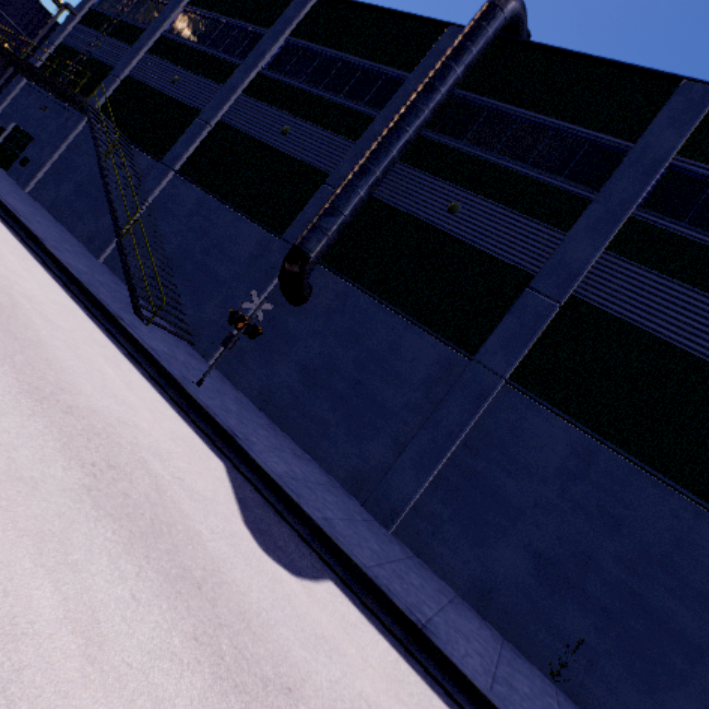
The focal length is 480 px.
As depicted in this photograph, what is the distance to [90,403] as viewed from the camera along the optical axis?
7078 millimetres

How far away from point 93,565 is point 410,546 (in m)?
9.54

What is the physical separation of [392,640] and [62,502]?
523cm

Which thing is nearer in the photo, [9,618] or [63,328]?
[9,618]

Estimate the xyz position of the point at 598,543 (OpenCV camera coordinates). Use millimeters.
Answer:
(5430, 4199, 11222)

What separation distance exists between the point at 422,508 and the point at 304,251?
807 cm

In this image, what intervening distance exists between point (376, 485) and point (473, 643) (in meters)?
4.53

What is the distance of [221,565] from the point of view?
18.7 feet

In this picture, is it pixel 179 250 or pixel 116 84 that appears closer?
pixel 179 250

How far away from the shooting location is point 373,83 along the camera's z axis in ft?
59.2

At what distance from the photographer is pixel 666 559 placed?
10.8 m

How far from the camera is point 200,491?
7.11 metres

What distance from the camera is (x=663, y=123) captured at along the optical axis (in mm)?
13548

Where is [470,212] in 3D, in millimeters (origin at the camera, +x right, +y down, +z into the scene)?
(3542, -4384, 14832)

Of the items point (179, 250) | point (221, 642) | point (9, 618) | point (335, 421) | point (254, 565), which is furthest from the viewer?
point (179, 250)

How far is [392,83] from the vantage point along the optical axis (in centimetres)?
1770

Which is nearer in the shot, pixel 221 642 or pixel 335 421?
pixel 221 642

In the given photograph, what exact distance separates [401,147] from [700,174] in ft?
26.6

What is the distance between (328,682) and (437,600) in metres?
5.49

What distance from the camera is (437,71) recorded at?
15.0 metres

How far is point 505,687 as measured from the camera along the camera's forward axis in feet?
27.1

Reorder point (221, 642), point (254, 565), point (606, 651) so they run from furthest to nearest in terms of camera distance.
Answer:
point (606, 651) > point (254, 565) > point (221, 642)

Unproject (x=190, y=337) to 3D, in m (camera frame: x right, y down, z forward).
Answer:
(-5.90, -0.63, 16.84)
